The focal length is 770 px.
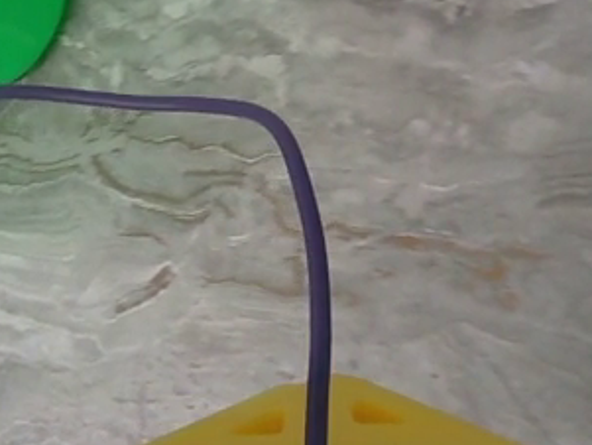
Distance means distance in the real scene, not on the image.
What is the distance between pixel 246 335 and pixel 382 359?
39 mm

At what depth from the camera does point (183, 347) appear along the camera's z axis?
0.711ft

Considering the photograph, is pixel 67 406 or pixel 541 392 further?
pixel 67 406

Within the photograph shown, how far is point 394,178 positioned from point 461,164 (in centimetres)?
1.7

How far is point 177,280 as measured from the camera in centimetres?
22.1

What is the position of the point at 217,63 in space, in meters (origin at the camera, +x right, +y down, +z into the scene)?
(-0.023, -0.047, 0.224)

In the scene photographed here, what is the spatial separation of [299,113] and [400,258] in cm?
4.9

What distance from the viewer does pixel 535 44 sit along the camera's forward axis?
0.568ft

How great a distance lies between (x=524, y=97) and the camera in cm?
17.3

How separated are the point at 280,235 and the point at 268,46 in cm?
5.4

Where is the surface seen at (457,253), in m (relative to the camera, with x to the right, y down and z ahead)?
(0.037, 0.007, 0.178)

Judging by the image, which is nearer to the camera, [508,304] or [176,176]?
[508,304]

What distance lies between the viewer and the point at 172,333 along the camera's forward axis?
0.721 ft

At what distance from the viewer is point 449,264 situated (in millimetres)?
178

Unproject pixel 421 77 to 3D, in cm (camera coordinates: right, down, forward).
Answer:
(3.1, -3.6, 18.8)

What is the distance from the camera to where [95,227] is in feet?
0.79

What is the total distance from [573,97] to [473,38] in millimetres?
29

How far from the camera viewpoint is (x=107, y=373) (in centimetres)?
23.1

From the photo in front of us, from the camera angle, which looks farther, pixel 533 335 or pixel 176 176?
pixel 176 176

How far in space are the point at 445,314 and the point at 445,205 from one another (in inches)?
0.97

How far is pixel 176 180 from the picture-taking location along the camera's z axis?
0.23m
